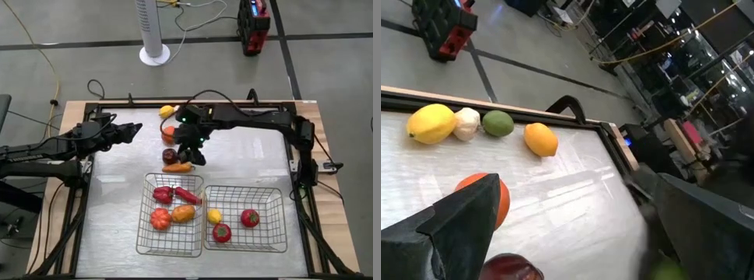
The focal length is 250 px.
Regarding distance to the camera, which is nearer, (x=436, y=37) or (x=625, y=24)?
(x=436, y=37)

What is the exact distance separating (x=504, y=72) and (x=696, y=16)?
3.34 metres

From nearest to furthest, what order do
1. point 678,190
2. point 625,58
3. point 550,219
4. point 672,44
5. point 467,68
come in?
point 678,190 → point 550,219 → point 467,68 → point 672,44 → point 625,58

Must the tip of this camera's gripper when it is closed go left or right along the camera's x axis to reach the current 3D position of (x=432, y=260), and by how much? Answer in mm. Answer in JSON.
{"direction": "left", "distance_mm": 36}

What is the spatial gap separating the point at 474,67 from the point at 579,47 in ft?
9.25

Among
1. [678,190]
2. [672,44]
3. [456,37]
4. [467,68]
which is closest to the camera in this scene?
[678,190]

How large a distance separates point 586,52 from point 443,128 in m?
4.50

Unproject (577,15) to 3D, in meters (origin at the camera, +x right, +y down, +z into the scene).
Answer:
(0.192, -2.358, 4.815)

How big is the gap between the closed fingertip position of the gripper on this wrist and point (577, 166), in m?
0.49

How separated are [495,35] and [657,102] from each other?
9.639ft

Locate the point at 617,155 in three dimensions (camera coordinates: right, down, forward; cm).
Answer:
(14.7, 4.6, 76.8)

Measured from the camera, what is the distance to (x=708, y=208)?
7.5 cm

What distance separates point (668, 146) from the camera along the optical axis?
2088 millimetres

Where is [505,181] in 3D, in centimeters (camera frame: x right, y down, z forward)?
(-10.2, 6.7, 41.0)

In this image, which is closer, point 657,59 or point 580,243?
point 580,243

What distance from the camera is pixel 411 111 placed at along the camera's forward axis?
1.137 feet

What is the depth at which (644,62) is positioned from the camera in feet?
14.28

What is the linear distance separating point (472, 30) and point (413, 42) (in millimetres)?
400

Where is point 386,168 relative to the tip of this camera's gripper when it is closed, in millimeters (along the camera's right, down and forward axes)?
(-217, 14, 173)

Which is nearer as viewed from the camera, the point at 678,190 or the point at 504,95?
the point at 678,190

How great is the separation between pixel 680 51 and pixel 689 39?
0.641ft

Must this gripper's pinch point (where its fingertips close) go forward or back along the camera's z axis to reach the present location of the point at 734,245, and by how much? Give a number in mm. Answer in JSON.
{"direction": "back", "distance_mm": 43}

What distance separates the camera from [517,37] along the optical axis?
2.80 metres

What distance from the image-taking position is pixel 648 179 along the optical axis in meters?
0.24

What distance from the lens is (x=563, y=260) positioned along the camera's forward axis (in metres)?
0.40

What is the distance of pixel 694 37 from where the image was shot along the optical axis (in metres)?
3.93

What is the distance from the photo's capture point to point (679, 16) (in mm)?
4037
